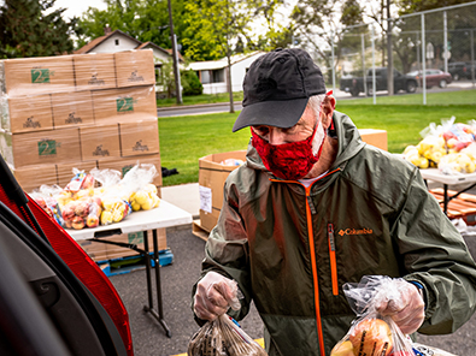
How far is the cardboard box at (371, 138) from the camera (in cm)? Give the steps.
Endpoints: (359, 132), (387, 132)
Real size ~ 32.9 cm
Size in the image = 387 - 359 = 28 px
Focal length ~ 570 px
Distance = focal length * real size / size in the image = 570 * 32.9 / 28 = 669.8 cm
